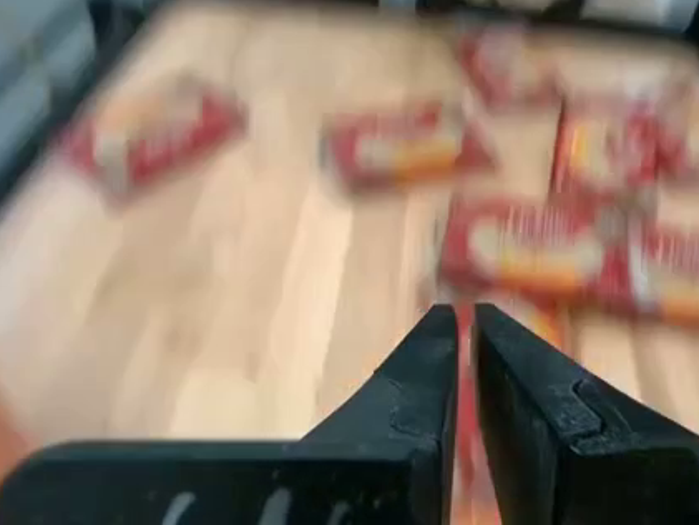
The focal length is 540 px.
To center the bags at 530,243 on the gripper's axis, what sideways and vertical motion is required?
7.8 cm right and 10.3 cm down
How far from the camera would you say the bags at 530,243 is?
~43.6 cm
